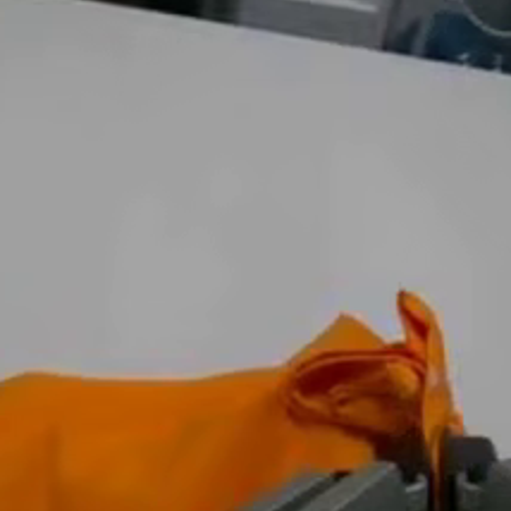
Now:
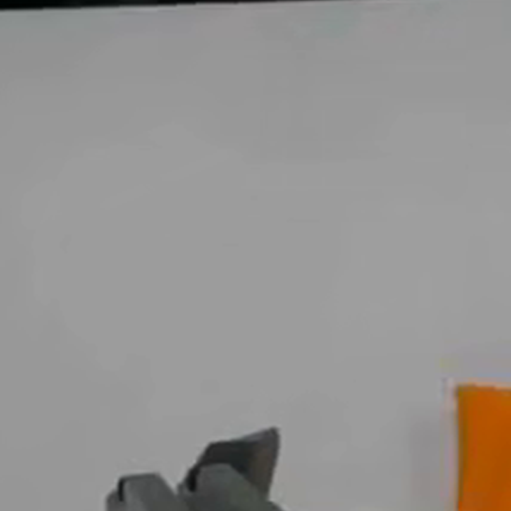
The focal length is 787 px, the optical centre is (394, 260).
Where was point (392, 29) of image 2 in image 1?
[38, 25]
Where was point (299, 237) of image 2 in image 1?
out of view
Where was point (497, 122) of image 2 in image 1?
[91, 134]
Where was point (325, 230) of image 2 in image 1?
out of view
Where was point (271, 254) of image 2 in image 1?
out of view
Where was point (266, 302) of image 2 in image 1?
out of view
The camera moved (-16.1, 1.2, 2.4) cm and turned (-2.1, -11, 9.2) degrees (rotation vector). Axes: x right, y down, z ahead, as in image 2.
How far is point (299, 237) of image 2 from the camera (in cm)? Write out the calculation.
Match in image 1: out of view, so can't triangulate
Depth by eye: about 38.5 cm
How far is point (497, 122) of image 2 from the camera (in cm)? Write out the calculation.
Match in image 1: (91, 134)
Lens distortion: small
With the camera's turn undone = (91, 134) rotated by (2.1, 11, -9.2) degrees = (235, 148)
Disparity in x = 235 - 497 = -262 px
Pixels from centre = 235 - 394 = -159 px
Depth = (focal length * move right - pixels from centre * move ahead) / disparity = (787 * (-16.1) - (-159) * 2.4) / (-262) = (-12670.7 - (-381.6)) / (-262) = -12289.1 / (-262) = 46.9 cm
